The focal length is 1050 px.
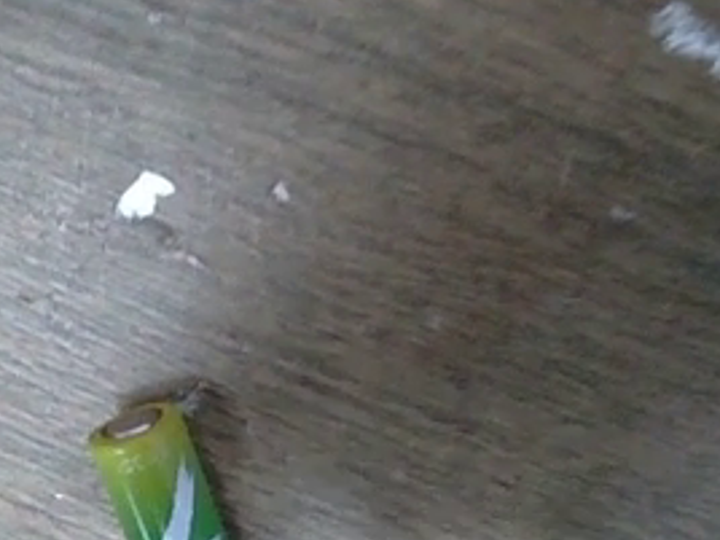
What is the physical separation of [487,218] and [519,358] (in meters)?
0.015

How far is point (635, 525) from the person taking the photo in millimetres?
110

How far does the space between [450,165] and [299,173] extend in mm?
14

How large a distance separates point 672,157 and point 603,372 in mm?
21

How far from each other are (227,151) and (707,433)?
0.178 ft

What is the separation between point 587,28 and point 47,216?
0.179 ft

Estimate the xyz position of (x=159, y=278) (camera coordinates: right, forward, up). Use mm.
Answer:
(-21, 107, -1)

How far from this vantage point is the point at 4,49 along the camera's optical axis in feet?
0.333

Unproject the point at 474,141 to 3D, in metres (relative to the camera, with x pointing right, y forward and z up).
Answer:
(0.010, 0.100, 0.012)

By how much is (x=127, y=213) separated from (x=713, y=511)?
0.217ft

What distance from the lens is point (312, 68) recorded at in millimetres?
100

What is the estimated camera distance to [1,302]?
0.360ft

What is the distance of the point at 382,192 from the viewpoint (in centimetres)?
10.2

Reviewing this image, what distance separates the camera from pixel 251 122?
101 millimetres

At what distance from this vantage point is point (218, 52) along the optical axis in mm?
100

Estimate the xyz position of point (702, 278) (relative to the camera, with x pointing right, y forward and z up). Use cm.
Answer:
(3.1, 10.2, -0.1)

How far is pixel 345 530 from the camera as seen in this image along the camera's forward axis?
0.114 m

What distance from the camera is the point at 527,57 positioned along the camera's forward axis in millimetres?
98
